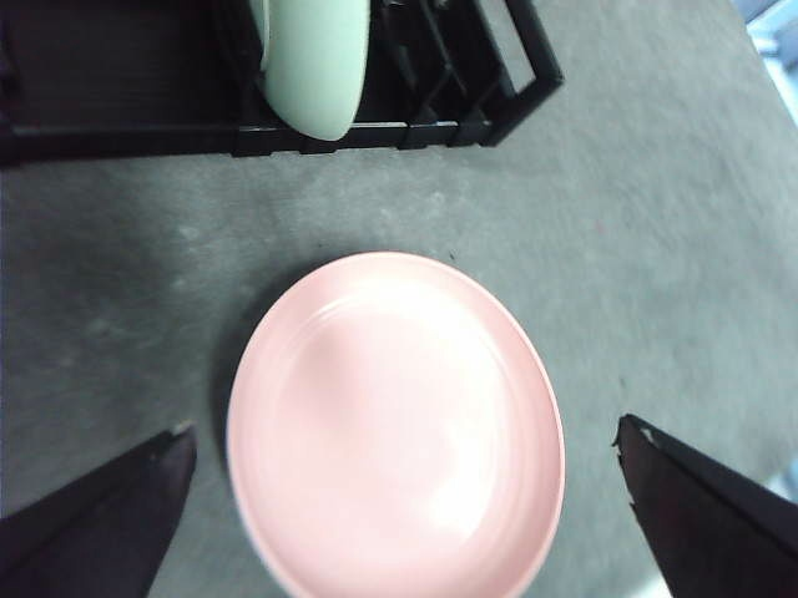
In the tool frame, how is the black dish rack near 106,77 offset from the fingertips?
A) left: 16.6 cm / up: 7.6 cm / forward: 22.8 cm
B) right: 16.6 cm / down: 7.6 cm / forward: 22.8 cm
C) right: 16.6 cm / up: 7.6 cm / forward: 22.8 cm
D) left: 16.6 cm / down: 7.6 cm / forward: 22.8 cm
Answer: A)
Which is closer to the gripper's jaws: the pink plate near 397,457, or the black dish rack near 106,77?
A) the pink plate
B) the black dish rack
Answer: A)
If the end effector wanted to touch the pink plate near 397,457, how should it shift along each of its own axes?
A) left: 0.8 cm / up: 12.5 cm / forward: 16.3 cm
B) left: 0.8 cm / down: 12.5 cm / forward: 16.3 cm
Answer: B)
